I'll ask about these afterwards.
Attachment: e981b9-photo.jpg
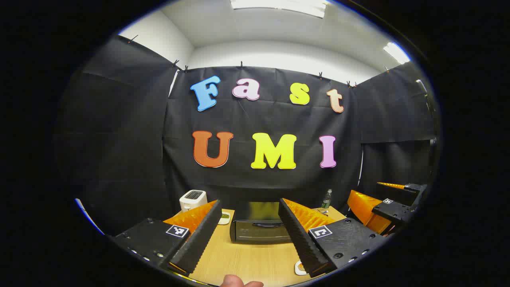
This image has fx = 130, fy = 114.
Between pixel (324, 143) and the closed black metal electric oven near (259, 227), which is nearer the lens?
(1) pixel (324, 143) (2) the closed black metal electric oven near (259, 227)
2
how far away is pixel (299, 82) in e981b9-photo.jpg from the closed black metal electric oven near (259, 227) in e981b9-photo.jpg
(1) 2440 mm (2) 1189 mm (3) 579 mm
2
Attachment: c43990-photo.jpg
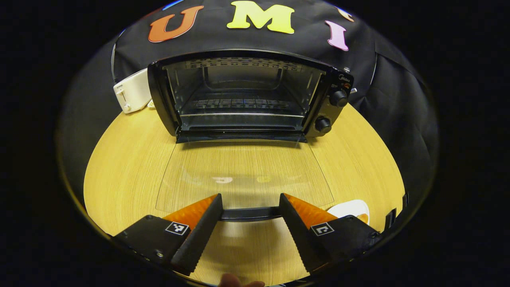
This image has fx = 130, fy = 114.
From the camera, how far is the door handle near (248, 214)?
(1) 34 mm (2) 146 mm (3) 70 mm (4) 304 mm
2
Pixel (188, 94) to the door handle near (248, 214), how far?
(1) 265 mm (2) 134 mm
1
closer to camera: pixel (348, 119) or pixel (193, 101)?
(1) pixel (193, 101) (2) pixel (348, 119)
1
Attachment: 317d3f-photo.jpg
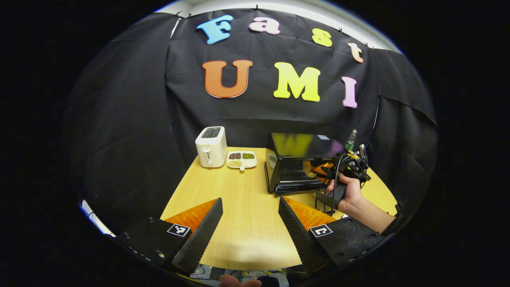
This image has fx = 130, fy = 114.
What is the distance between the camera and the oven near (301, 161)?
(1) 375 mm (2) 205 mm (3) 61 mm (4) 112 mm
1
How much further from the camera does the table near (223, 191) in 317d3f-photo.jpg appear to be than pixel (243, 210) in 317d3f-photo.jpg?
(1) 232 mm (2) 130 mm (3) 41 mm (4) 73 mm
4
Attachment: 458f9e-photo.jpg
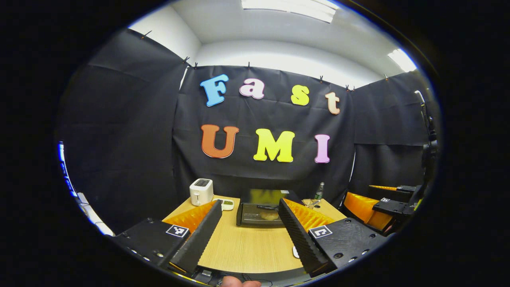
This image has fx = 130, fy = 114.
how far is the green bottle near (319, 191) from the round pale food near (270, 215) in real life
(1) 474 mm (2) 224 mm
1
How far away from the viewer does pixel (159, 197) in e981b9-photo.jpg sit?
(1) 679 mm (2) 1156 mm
1
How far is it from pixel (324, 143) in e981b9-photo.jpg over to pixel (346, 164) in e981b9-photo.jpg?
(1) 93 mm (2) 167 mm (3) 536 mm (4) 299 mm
4
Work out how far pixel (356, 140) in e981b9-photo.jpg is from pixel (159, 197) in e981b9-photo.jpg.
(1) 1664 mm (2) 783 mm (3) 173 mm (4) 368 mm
1
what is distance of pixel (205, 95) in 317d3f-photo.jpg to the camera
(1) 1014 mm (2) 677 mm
2
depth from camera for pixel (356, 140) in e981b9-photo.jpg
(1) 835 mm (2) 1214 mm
1
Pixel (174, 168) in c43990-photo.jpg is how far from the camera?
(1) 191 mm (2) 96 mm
1
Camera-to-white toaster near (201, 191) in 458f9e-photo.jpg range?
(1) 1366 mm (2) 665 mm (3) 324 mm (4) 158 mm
2
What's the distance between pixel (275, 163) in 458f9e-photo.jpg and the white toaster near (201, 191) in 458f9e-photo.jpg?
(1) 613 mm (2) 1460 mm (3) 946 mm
1
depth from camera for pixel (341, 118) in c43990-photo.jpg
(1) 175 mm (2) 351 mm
2
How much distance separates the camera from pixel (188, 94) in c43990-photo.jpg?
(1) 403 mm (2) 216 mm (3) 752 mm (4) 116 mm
2
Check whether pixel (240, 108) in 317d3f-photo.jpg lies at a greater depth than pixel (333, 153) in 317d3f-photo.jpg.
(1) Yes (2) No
1
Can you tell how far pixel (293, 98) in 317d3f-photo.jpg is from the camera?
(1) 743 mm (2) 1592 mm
1
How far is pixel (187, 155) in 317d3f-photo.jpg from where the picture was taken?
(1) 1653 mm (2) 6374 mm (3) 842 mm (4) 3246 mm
3
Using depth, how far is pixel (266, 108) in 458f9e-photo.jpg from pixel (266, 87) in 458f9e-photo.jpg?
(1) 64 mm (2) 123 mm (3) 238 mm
3
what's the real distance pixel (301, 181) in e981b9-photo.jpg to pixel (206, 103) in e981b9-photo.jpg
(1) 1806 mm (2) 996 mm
2
